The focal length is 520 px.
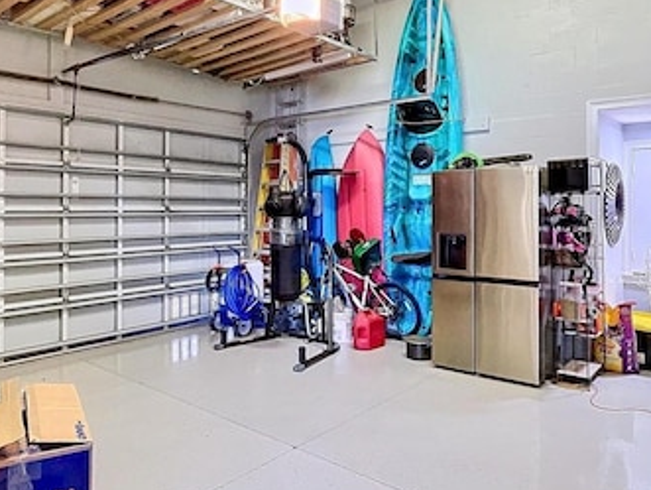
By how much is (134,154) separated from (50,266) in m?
1.39

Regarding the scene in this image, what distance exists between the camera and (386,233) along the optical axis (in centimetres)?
560

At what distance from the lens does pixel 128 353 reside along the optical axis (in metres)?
4.98

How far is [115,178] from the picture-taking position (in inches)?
209

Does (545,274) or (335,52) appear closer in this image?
(545,274)

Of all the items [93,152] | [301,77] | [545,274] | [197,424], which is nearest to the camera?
[197,424]

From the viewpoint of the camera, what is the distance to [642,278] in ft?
18.4

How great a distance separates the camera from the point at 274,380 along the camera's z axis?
418 centimetres

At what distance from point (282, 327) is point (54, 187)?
271cm

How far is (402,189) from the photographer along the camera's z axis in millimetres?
5483

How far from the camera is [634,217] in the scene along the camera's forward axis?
18.6ft

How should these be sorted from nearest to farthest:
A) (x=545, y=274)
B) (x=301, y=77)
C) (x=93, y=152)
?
(x=545, y=274) → (x=93, y=152) → (x=301, y=77)

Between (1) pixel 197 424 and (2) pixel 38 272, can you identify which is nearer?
(1) pixel 197 424

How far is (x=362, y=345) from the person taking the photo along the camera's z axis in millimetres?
5218

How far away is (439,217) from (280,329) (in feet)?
7.28

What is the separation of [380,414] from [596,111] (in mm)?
3236

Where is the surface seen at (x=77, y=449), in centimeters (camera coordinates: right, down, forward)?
(-66, 53, 141)

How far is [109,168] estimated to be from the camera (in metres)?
5.21

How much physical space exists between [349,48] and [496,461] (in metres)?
3.82

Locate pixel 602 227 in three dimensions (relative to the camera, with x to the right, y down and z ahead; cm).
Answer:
(235, -17, 453)

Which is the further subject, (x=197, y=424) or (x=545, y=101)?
(x=545, y=101)

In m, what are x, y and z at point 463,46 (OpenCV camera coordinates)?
(1.41, -2.07, 5.28)

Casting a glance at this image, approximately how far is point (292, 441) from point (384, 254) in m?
2.87
